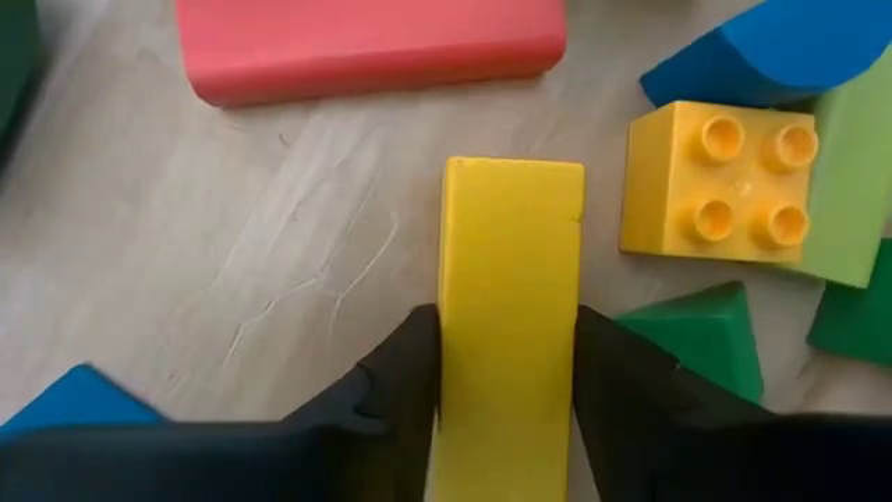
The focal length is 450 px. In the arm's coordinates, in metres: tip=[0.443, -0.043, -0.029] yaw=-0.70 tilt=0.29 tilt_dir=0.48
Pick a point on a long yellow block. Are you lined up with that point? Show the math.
Long yellow block: pixel (508, 279)
Where the gripper would land: (491, 334)
Offset right in the picture ≈ 0.001 m
Offset up in the picture ≈ 0.015 m
Picture right, in the arm's axes = (cos(yaw), sin(yaw)) = (cos(-0.70), sin(-0.70)) = (0.765, -0.644)
Picture up, in the arm's axes = (-sin(yaw), cos(yaw)) = (0.644, 0.765)
Move = offset right × picture right + offset up × picture up = 0.001 × (0.765, -0.644) + 0.015 × (0.644, 0.765) = (0.010, 0.011) m
Target = tip + move = (0.443, -0.043) + (0.010, 0.011) = (0.453, -0.032) m
Distance to move = √(0.010² + 0.011²) = 0.015 m
Lined up (within 0.02 m)? 0.015 < 0.02, so yes
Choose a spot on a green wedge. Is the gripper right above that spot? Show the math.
Green wedge: pixel (703, 335)
Where the gripper would land: (491, 334)
Offset right in the picture ≈ 0.041 m
Offset up in the picture ≈ 0.003 m
Picture right, in the arm's axes = (cos(yaw), sin(yaw)) = (cos(-0.70), sin(-0.70)) = (0.765, -0.644)
Picture up, in the arm's axes = (-sin(yaw), cos(yaw)) = (0.644, 0.765)
Move = offset right × picture right + offset up × picture up = 0.041 × (0.765, -0.644) + 0.003 × (0.644, 0.765) = (0.033, -0.024) m
Target = tip + move = (0.443, -0.043) + (0.033, -0.024) = (0.476, -0.067) m
Distance to move = √(0.033² + (-0.024)²) = 0.041 m
Lined up (within 0.02 m)? 0.041 ≥ 0.02, so no
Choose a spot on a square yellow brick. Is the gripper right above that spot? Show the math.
Square yellow brick: pixel (718, 181)
Where the gripper would land: (491, 334)
Offset right in the picture ≈ 0.044 m
Offset up in the picture ≈ 0.035 m
Picture right, in the arm's axes = (cos(yaw), sin(yaw)) = (cos(-0.70), sin(-0.70)) = (0.765, -0.644)
Picture up, in the arm's axes = (-sin(yaw), cos(yaw)) = (0.644, 0.765)
Move = offset right × picture right + offset up × picture up = 0.044 × (0.765, -0.644) + 0.035 × (0.644, 0.765) = (0.056, -0.002) m
Target = tip + move = (0.443, -0.043) + (0.056, -0.002) = (0.499, -0.045) m
Distance to move = √(0.056² + (-0.002)²) = 0.056 m
Lined up (within 0.02 m)? 0.056 ≥ 0.02, so no
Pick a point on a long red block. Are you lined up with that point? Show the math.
Long red block: pixel (368, 50)
Where the gripper would land: (491, 334)
Offset right in the picture ≈ -0.027 m
Offset up in the picture ≈ 0.062 m
Picture right, in the arm's axes = (cos(yaw), sin(yaw)) = (cos(-0.70), sin(-0.70)) = (0.765, -0.644)
Picture up, in the arm's axes = (-sin(yaw), cos(yaw)) = (0.644, 0.765)
Move = offset right × picture right + offset up × picture up = -0.027 × (0.765, -0.644) + 0.062 × (0.644, 0.765) = (0.019, 0.065) m
Target = tip + move = (0.443, -0.043) + (0.019, 0.065) = (0.462, 0.022) m
Distance to move = √(0.019² + 0.065²) = 0.068 m
Lined up (within 0.02 m)? 0.068 ≥ 0.02, so no
